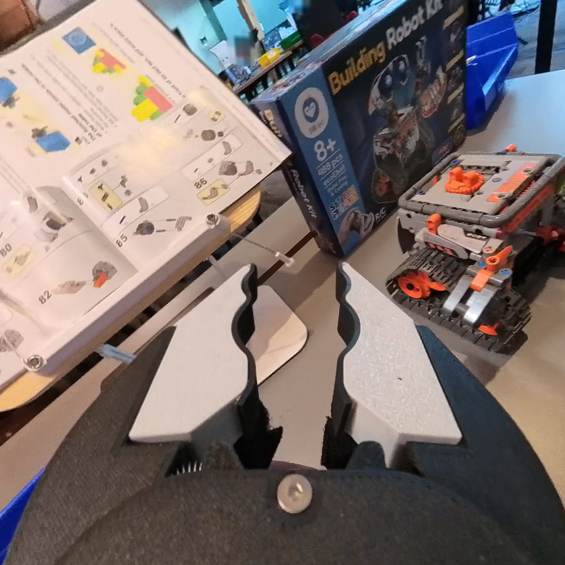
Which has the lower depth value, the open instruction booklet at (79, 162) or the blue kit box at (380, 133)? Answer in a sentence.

The open instruction booklet is in front.

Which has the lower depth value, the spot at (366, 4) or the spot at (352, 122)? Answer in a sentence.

The spot at (352, 122) is in front.

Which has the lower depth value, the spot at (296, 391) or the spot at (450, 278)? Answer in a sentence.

The spot at (450, 278) is in front.

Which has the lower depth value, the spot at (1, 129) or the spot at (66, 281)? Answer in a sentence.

The spot at (66, 281) is in front.

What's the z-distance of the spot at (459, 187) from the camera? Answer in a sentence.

I'd estimate 23.9 cm.

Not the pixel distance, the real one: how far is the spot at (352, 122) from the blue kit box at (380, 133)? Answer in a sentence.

They're about 5.3 cm apart.

